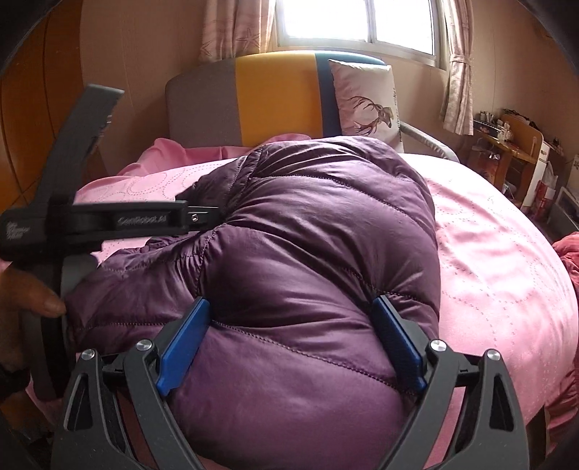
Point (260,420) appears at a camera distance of 6.3 centimeters.
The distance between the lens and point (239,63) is 78.2 centimeters.
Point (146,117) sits 101.2 centimeters from the camera.
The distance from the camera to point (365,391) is 7.1 centimeters.
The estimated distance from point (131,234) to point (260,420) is 10.0 centimeters.
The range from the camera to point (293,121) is 92.8 centimeters.
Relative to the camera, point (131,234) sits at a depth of 8.9 centimeters.
